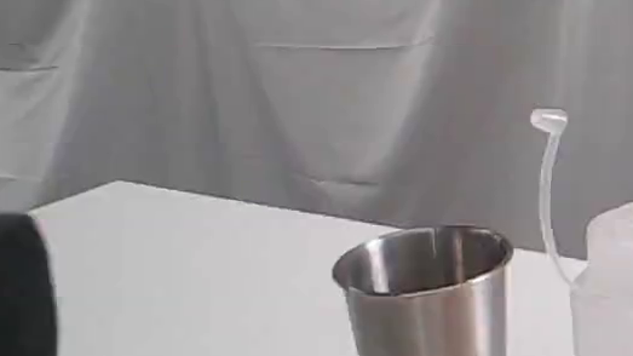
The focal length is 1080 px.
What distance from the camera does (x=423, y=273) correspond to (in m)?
0.551

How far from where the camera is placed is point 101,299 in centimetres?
85.9

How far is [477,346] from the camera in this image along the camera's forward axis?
0.501 meters

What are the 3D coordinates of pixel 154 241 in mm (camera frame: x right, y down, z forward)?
(-136, 53, 977)

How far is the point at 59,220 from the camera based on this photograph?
105.9 cm

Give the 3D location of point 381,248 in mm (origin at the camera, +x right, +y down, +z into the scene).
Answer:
(33, 36, 551)

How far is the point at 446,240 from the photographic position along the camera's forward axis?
1.812 feet

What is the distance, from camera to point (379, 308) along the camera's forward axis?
486mm

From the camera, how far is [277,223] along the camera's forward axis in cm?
99.8

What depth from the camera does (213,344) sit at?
0.762m

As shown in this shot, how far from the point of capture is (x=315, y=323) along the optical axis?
0.775 meters

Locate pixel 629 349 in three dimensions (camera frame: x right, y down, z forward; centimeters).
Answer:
(11.0, 6.1, 37.9)

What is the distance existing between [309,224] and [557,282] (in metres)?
0.259
